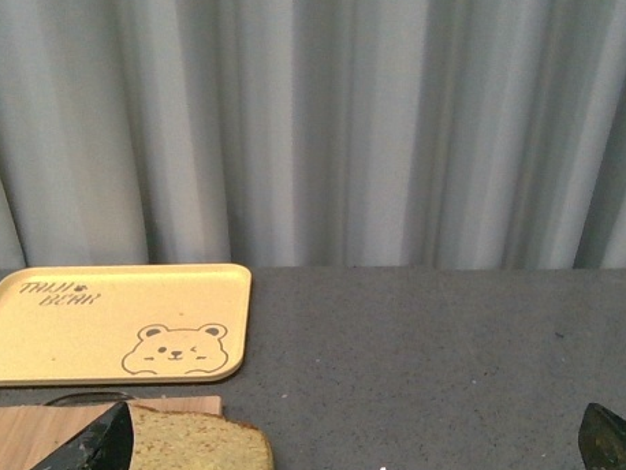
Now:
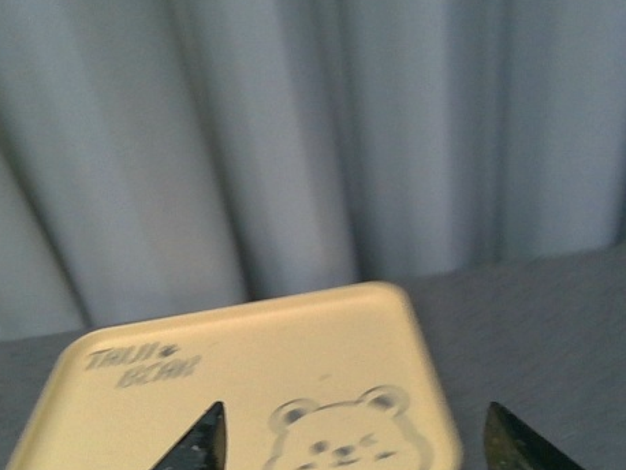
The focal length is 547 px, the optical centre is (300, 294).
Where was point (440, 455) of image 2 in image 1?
[233, 360]
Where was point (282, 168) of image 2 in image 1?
[176, 172]
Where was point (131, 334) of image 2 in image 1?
[56, 274]
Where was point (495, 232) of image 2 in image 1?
[325, 243]
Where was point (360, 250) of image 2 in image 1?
[234, 240]
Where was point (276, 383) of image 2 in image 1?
[148, 314]
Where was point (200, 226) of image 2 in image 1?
[116, 203]
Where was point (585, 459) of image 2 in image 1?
[317, 372]
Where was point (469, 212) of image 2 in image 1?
[305, 224]
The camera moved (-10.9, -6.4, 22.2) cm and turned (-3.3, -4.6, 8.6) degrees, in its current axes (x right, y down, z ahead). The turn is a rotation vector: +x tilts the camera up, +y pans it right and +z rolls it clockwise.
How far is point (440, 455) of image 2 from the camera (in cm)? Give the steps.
Same point in image 1: (233, 360)
Lens distortion: small
Without the rotation = (233, 360) rotated by (3.3, 4.6, -8.6) degrees = (285, 334)
Shift in x = 285 - 440 = -155 px
Pixels from centre = 285 - 300 = -15 px
Depth = (focal length * move right - pixels from centre * move ahead) / shift = (547 * (-10.9) - (-15) * 22.2) / (-155) = (-5962.3 - (-333)) / (-155) = -5629.3 / (-155) = 36.3 cm
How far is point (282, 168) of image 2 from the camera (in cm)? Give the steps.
Same point in image 1: (176, 172)
Lens distortion: small
Without the rotation = (176, 172) rotated by (3.3, 4.6, -8.6) degrees = (201, 158)
Shift in x = 201 - 282 = -81 px
Pixels from centre = 201 - 300 = -99 px
Depth = (focal length * move right - pixels from centre * move ahead) / shift = (547 * (-10.9) - (-99) * 22.2) / (-81) = (-5962.3 - (-2197.8)) / (-81) = -3764.5 / (-81) = 46.5 cm
